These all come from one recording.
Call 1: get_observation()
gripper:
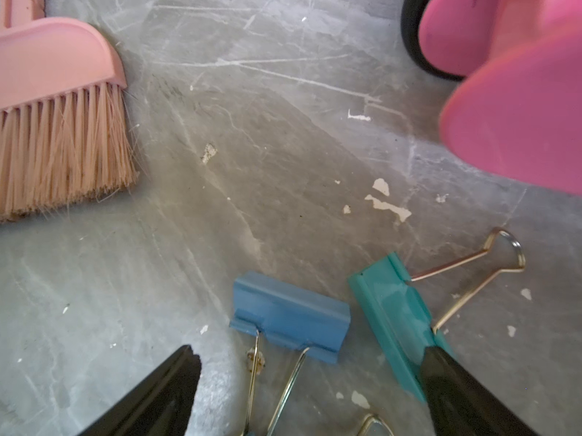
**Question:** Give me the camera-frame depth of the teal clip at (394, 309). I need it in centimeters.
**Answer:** About 10.4 centimetres

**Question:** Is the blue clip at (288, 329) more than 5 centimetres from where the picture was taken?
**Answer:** Yes

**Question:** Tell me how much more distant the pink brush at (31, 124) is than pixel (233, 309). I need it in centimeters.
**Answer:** About 2.2 centimetres

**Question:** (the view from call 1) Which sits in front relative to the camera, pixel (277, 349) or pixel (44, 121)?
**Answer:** Pixel (277, 349)

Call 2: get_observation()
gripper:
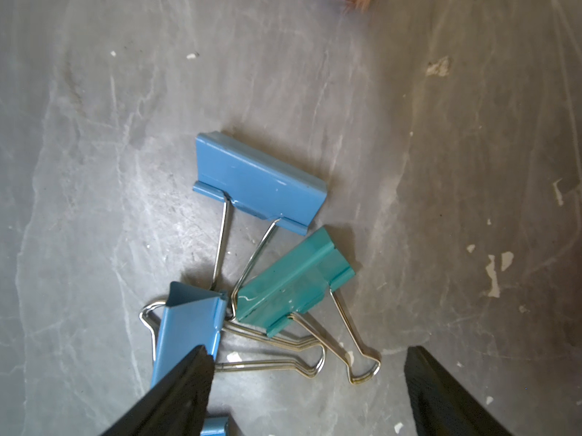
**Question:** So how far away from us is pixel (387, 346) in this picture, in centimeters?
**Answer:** About 12.9 centimetres

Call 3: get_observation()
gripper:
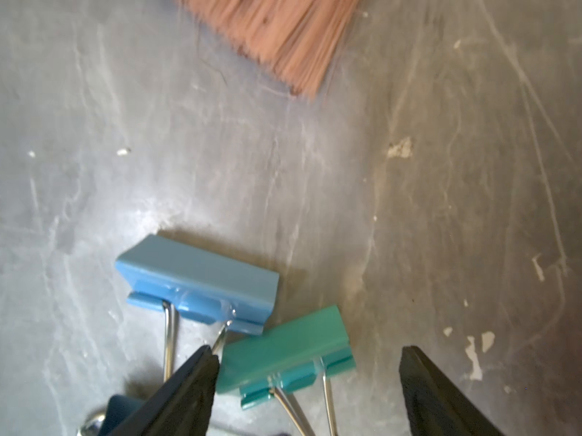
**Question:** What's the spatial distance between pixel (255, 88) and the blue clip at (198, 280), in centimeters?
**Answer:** About 6.7 centimetres

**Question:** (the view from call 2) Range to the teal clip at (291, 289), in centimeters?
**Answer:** About 11.1 centimetres

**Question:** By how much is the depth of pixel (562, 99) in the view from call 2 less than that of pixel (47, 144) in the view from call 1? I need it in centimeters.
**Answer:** 3.5 centimetres

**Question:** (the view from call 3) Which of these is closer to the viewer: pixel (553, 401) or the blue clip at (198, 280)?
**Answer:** The blue clip at (198, 280)

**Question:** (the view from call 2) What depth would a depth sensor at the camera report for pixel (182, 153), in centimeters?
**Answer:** About 11.0 centimetres

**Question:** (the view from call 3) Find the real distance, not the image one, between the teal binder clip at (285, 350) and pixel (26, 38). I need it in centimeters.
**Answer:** About 13.4 centimetres

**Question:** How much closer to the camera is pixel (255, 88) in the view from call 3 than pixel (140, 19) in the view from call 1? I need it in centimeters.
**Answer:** 7.3 centimetres

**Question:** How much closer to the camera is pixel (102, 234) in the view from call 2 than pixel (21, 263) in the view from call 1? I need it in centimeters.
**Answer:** 2.5 centimetres

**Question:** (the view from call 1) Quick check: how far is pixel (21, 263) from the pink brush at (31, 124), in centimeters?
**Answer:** About 7.2 centimetres

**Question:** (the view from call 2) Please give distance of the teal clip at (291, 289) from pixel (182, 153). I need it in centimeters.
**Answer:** About 7.4 centimetres

